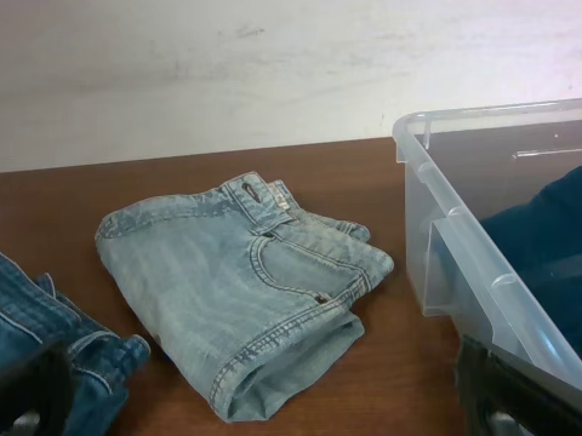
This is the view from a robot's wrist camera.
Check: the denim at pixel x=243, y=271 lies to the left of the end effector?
yes
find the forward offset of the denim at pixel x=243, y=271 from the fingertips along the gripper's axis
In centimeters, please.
20.9 cm along the approach axis.
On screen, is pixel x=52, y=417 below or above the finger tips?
In the photo, pixel x=52, y=417 is below the finger tips.
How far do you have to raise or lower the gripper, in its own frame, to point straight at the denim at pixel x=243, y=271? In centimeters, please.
Move the gripper 11.5 cm down.
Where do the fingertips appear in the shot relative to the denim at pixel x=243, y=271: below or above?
The fingertips appear below the denim at pixel x=243, y=271 in the shot.
